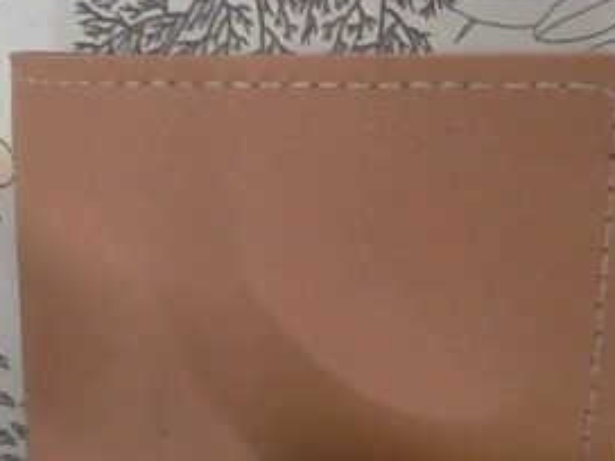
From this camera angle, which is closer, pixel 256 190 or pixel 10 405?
pixel 256 190

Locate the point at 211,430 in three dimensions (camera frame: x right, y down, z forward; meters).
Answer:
(-0.011, 0.023, 0.102)

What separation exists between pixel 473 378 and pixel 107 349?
43mm

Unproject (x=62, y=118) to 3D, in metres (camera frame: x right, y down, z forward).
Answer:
(-0.028, -0.013, 0.102)

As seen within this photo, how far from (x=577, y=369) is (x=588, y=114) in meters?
0.026

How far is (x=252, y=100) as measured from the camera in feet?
0.307

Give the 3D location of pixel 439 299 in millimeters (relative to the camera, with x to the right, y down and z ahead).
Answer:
(14, 7, 91)

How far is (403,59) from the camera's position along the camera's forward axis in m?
0.088

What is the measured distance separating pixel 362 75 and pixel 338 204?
0.013 m

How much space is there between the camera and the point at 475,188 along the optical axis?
0.088 meters

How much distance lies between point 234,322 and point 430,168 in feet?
0.091

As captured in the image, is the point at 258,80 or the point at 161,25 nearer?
the point at 258,80

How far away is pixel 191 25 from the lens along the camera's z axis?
4.43 inches

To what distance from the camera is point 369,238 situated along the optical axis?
92 millimetres

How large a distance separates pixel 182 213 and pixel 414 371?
31 mm

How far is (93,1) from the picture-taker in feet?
0.379

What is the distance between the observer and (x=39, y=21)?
0.118m

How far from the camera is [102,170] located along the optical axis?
3.95 inches

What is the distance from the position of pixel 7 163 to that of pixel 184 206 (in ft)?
0.128

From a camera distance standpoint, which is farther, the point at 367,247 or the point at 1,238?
the point at 1,238

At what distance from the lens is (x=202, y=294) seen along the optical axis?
0.099 m
